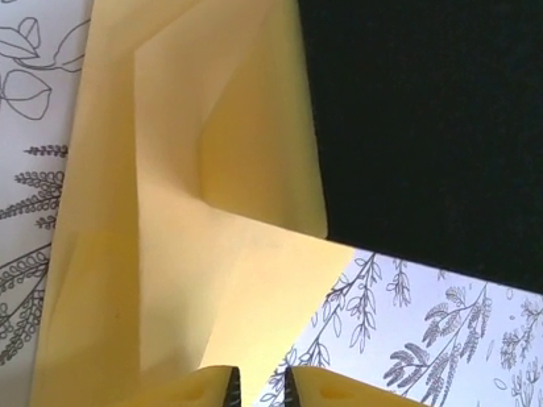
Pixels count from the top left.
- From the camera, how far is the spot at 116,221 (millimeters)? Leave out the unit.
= 107
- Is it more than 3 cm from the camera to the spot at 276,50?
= yes
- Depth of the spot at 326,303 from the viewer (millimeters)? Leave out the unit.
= 153
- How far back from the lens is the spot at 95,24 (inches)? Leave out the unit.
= 4.2
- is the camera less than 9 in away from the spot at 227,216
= yes
